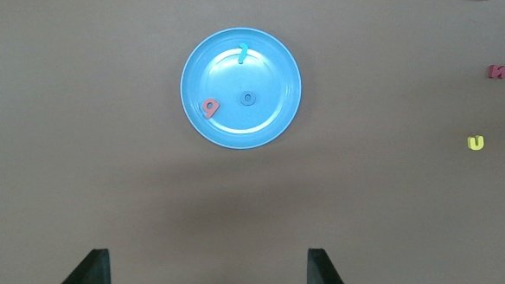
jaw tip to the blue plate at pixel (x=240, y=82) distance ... 43 cm
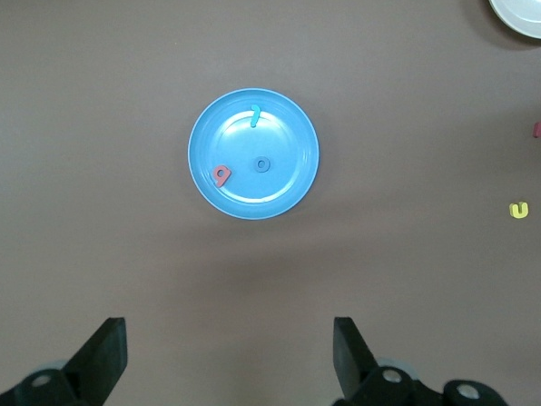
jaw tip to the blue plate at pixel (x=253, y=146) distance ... 40 cm
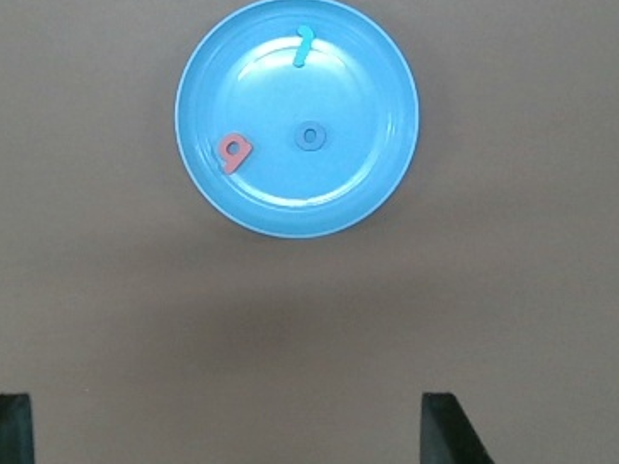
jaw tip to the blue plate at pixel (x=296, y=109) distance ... 40 cm
